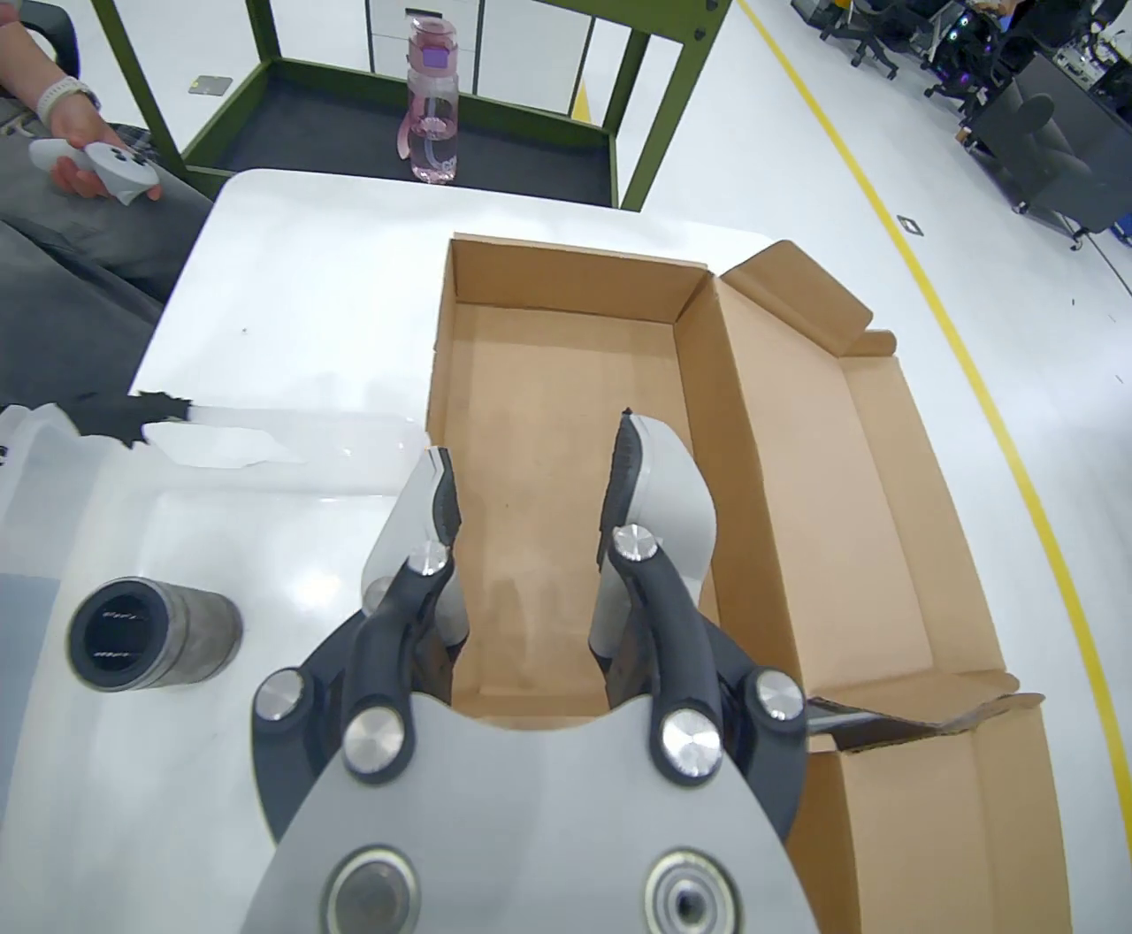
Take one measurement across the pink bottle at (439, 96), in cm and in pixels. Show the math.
Physical size ~ 7.4 cm
Opposite edges: (409, 96), (459, 97)
Size in the image = sqrt((459 - 409)**2 + (97 - 96)**2) = 50 px
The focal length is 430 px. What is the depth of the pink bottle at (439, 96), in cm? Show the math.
Distance from the camera = focal length * physical size / size in the image = 430 * 7.4 / 50 = 63.6 cm
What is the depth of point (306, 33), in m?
1.577
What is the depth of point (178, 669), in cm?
19.8
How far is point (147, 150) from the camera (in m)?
0.521
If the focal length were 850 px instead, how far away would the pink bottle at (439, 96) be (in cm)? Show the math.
Distance from the camera = focal length * physical size / size in the image = 850 * 7.4 / 50 = 125.8 cm
